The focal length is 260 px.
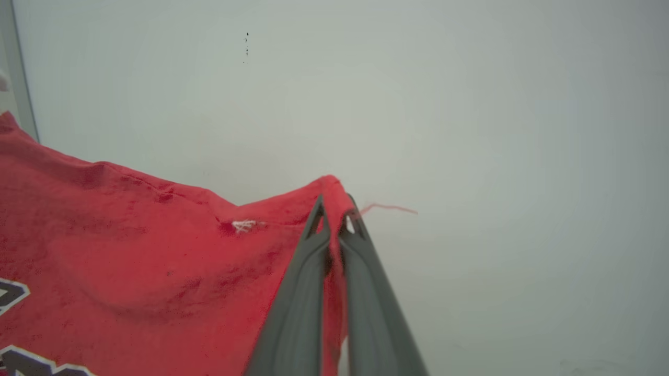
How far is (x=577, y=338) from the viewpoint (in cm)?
35.3

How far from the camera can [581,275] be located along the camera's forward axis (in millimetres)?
338

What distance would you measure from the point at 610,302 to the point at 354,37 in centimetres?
56.2

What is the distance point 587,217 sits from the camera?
1.047ft

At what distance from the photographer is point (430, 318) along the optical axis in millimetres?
469

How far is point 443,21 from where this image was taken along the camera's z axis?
41.5 centimetres

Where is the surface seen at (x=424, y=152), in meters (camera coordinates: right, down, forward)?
(0.164, -0.058, 0.453)

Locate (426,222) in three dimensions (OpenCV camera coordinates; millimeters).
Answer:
(173, 70, 465)

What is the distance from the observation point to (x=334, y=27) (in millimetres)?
465

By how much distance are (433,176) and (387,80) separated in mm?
189

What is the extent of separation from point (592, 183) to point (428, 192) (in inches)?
8.56

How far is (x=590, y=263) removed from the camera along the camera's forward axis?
328mm

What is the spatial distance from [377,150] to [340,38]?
215mm

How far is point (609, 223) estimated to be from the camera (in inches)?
12.09

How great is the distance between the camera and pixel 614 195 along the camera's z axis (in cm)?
30.0

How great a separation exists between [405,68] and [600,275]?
1.371 ft

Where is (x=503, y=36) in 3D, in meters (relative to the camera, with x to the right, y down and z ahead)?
(0.272, -0.235, 0.393)

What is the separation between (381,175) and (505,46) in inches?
11.21
